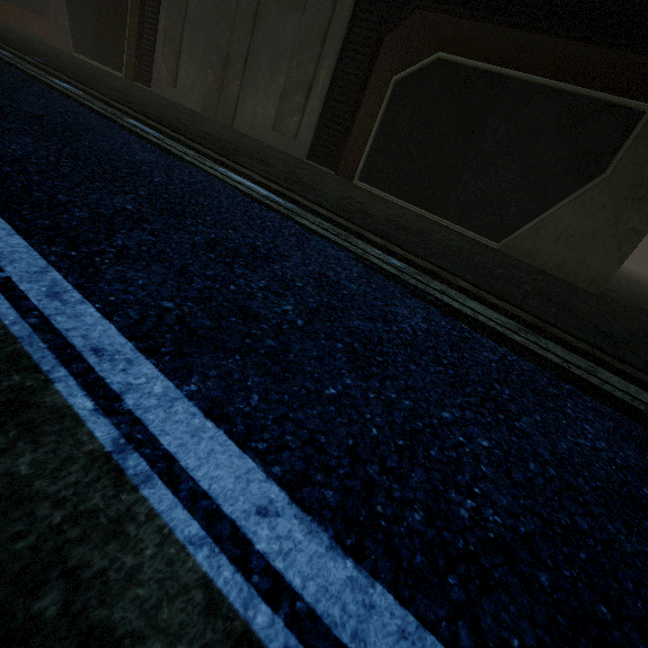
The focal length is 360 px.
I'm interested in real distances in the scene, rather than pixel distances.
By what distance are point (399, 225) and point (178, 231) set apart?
14.4 ft

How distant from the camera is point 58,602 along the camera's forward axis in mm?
724

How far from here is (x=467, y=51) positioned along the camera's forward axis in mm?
7854

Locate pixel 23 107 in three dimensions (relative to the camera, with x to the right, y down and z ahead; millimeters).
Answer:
(-3574, -2569, 4184)

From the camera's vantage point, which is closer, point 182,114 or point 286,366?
point 286,366

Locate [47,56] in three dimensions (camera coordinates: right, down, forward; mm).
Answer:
(-8170, -7899, 10432)

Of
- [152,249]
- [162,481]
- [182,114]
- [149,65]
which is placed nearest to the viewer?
[162,481]

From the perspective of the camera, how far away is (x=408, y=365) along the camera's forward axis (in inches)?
82.9

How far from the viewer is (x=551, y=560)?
1265 millimetres

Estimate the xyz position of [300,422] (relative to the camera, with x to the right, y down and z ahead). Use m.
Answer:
(-0.09, 0.38, 1.40)

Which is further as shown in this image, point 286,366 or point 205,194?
point 205,194

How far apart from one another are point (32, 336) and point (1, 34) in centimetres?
1706

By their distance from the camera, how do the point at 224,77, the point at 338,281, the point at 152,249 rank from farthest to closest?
the point at 224,77 → the point at 338,281 → the point at 152,249

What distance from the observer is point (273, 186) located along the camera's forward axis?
5364mm

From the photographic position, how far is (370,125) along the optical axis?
931 cm

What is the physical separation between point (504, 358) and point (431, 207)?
23.3 feet

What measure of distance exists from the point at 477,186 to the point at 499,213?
0.81 m

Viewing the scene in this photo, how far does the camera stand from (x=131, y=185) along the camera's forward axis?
3130mm

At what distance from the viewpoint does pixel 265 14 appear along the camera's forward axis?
10.2 metres

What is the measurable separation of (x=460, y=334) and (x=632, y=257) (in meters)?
46.4

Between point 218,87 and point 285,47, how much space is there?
2773 mm

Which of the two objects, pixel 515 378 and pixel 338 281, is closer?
pixel 515 378

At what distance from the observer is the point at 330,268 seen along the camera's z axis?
3.11 meters
